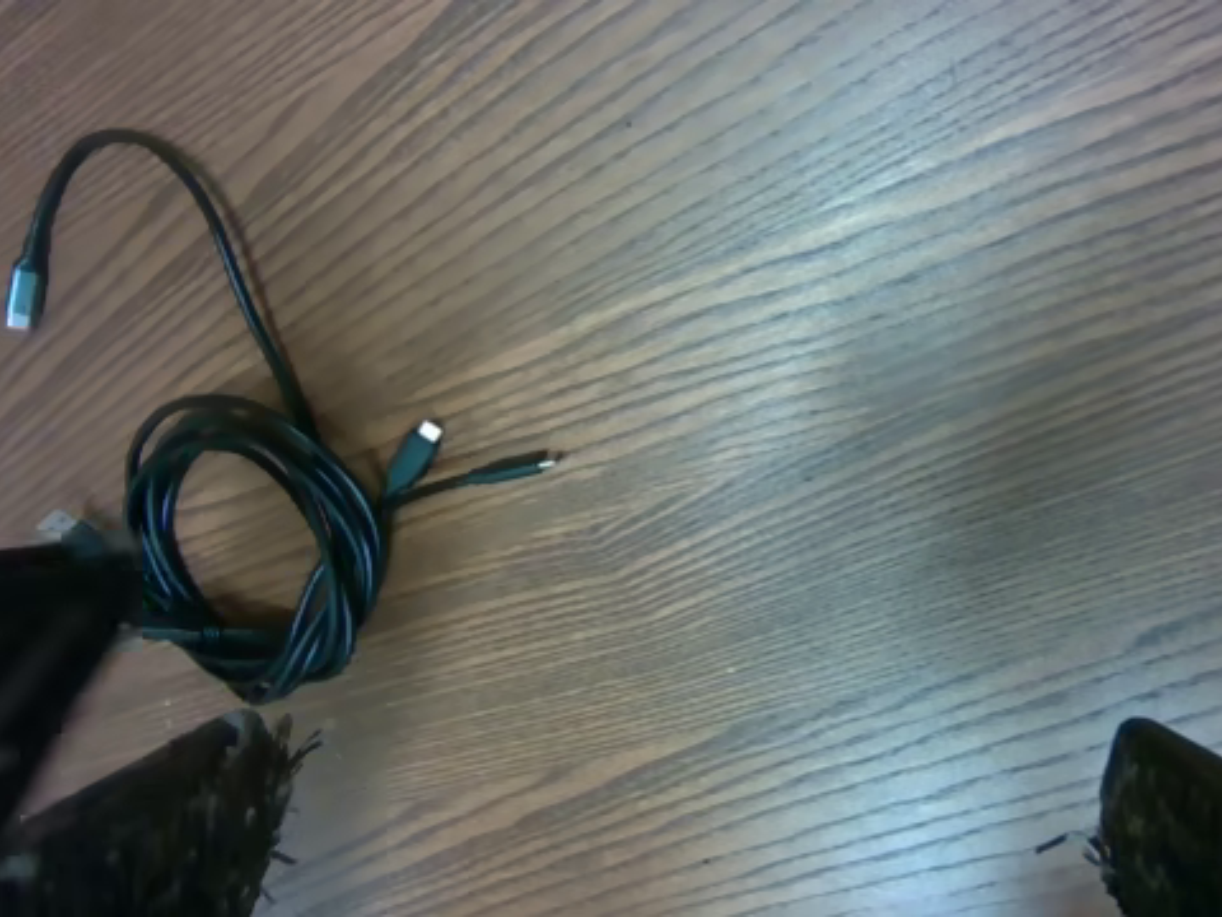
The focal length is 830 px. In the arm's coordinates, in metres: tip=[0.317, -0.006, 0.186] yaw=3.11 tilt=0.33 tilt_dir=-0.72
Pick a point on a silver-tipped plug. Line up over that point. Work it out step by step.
Silver-tipped plug: pixel (26, 296)
Spot straight below the gripper: (854, 435)
Error right in the picture ~ -0.363 m
Error up in the picture ~ 0.042 m
Picture right, in the arm's axes = (cos(yaw), sin(yaw)) = (cos(3.11), sin(3.11)) = (-1.000, 0.032)
Picture up, in the arm's axes = (-sin(yaw), cos(yaw)) = (-0.032, -1.000)
Move = error right * picture right + error up * picture up = -0.363 * (-1.000, 0.032) + 0.042 * (-0.032, -1.000) = (0.362, -0.054) m
Target = tip + move = (0.317, -0.006) + (0.362, -0.054) = (0.679, -0.060) m
Length of the move = sqrt(0.362**2 + (-0.054)**2) = 0.366 m
Lined up before moving (within 0.02 m)? 0.366 >= 0.02, so no
